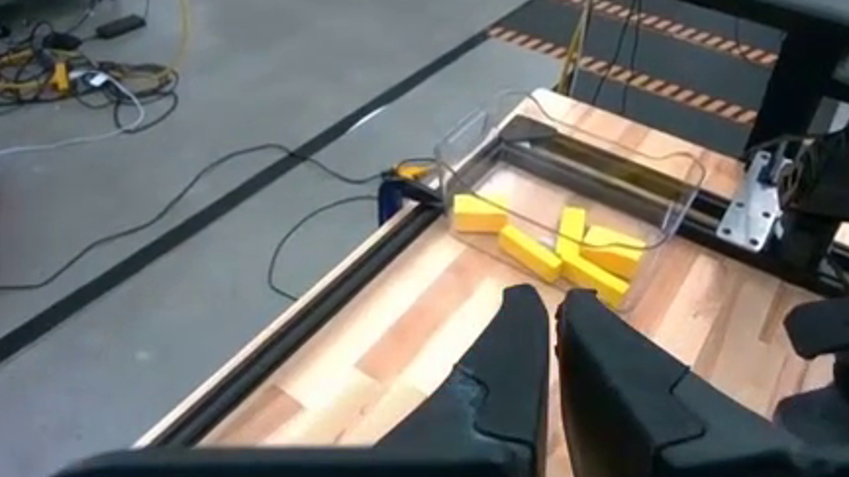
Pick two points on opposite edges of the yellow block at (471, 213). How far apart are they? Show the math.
Real span ≈ 6.0 cm
Opposite edges: (451, 213), (506, 213)
Apparent span = 506 − 451 = 55 px
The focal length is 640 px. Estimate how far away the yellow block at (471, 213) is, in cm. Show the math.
Distance = focal length × real span ÷ apparent span = 640 × 6.0 ÷ 55 = 69.8 cm
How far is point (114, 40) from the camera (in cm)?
274.5
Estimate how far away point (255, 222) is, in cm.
194.2
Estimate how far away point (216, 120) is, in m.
2.340
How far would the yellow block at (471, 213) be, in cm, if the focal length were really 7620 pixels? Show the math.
Distance = focal length × real span ÷ apparent span = 7620 × 6.0 ÷ 55 = 831.3 cm
